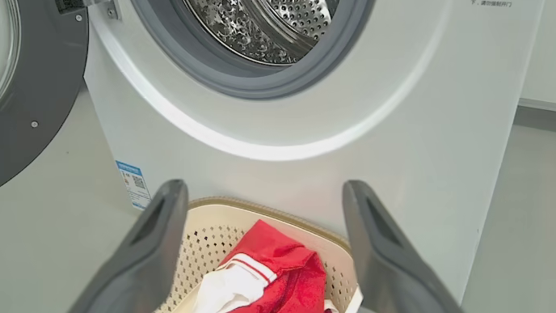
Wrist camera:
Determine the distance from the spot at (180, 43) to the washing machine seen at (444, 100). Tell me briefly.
Just about 32.1 centimeters.

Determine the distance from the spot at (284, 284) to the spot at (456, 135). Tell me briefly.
Just about 27.0 centimeters.

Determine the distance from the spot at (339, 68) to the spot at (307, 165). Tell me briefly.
Just about 12.4 centimeters.

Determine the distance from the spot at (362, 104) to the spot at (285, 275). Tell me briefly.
Just about 23.8 centimeters.

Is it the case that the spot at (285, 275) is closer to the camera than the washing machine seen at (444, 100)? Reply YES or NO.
NO.

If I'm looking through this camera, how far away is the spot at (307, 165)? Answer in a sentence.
It's about 50.6 centimeters away.

